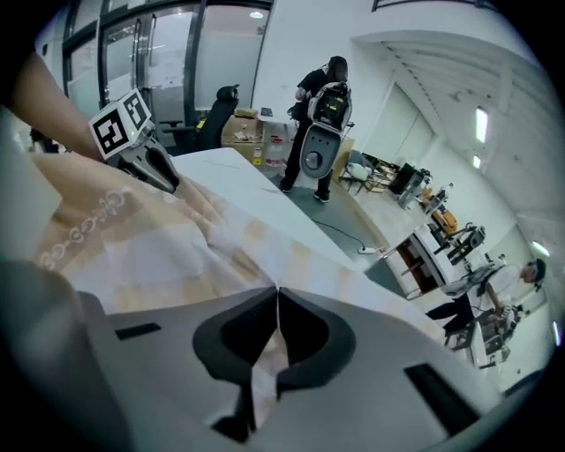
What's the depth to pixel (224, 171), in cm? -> 33.1 centimeters from the camera.
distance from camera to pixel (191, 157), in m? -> It's roughly 0.356 meters from the lens.
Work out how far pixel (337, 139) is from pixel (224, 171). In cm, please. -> Looks like 106.0 centimeters.
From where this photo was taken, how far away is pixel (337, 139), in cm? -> Roughly 96.8 centimeters from the viewpoint.
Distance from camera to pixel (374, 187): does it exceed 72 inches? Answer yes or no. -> Yes
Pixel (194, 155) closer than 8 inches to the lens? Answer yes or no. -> No
